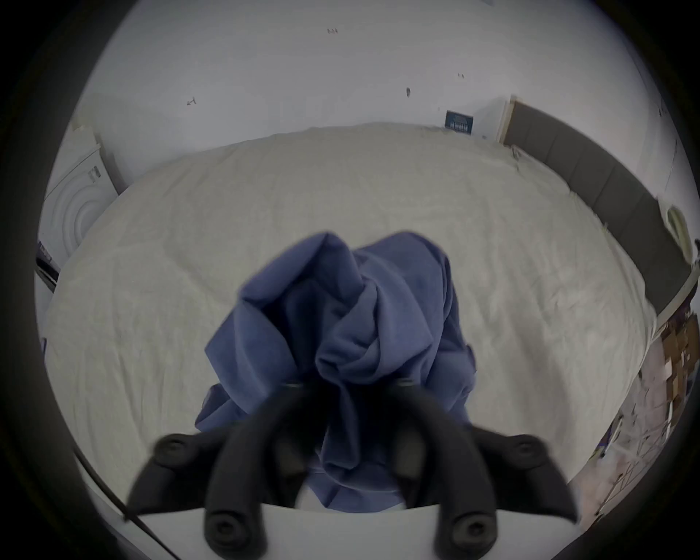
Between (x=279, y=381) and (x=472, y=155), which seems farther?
(x=472, y=155)

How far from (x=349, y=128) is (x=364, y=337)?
2.799 ft

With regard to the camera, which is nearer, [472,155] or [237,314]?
[237,314]

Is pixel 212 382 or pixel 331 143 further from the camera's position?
pixel 331 143

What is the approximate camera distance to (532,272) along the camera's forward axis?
24.6 centimetres

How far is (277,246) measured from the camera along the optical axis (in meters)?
0.26

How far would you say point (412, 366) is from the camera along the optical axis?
9.7cm

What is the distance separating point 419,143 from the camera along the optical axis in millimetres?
562

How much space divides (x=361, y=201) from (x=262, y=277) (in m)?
0.27

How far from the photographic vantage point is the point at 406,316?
0.10m

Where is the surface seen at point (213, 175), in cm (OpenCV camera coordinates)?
(-36.7, -28.1, 42.7)

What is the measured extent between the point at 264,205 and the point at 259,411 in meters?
0.33

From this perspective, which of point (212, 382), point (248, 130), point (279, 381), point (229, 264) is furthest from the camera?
point (248, 130)

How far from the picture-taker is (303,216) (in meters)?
0.29

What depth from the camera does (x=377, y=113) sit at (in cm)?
74.1

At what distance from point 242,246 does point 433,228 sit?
0.28m

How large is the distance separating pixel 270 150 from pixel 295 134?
0.20 m

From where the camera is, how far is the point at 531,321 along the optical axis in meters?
0.20

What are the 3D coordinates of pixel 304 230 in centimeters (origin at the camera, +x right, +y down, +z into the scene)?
(-6.3, -6.9, 27.5)

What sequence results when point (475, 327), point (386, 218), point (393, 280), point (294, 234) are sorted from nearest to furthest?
point (393, 280) < point (475, 327) < point (294, 234) < point (386, 218)

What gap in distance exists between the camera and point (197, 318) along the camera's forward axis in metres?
0.19

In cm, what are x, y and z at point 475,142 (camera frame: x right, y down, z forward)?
(56.1, -62.6, 68.1)

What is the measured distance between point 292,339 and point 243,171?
1.650 ft
